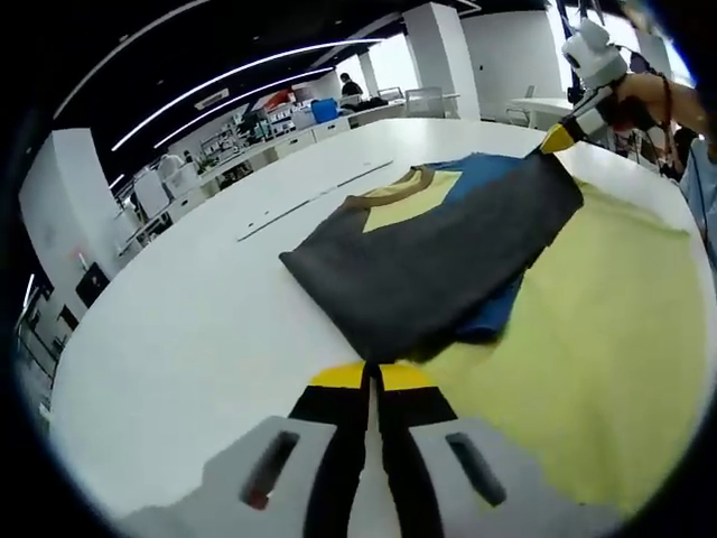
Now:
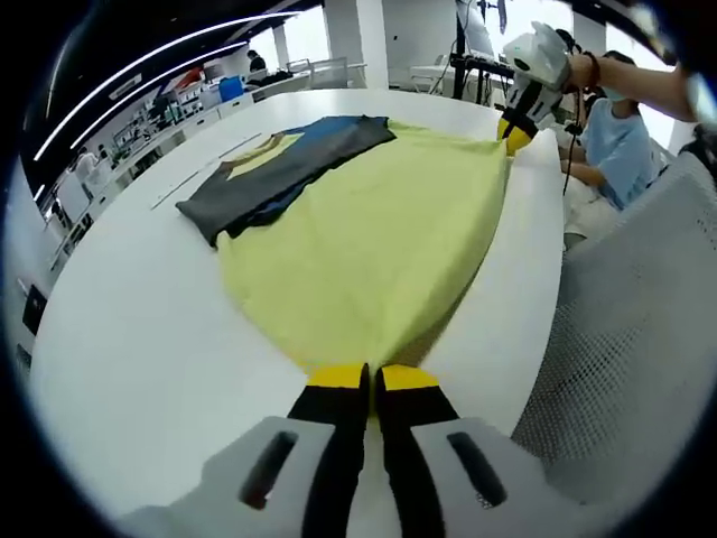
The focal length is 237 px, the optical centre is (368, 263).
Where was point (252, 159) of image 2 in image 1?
[399, 201]
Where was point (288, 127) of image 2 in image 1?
[428, 159]
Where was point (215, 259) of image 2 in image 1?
hidden
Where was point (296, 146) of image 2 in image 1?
[464, 192]
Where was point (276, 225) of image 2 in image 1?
[505, 358]
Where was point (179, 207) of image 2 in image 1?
[286, 260]
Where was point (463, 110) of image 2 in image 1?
[607, 161]
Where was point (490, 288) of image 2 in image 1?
out of view
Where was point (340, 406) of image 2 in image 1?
on the gripper
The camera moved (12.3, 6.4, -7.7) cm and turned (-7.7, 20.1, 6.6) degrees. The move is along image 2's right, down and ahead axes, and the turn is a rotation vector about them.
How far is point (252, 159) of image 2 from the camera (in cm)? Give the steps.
Same point in image 1: (399, 201)
Lens distortion: too large to triangulate
Estimated depth ≈ 32.4 cm
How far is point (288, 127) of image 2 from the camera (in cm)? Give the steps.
Same point in image 1: (428, 159)
Lens distortion: too large to triangulate
Estimated depth ≈ 42.7 cm
